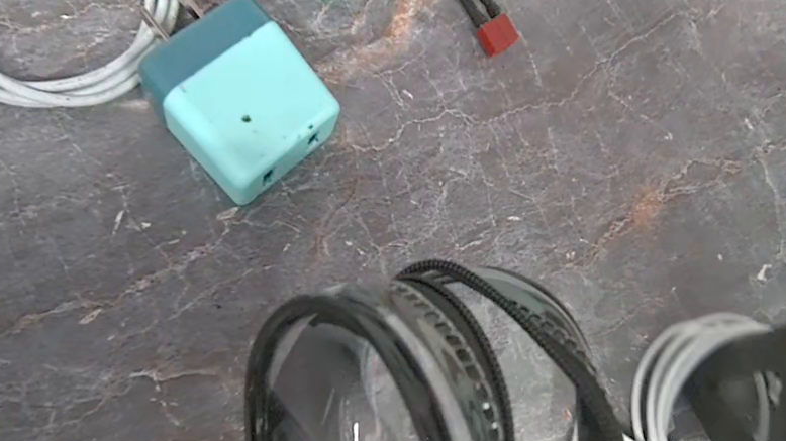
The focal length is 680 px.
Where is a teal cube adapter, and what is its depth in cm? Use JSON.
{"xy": [232, 83], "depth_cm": 19.7}
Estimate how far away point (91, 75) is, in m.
0.203
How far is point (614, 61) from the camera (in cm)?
27.3
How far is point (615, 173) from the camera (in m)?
0.261
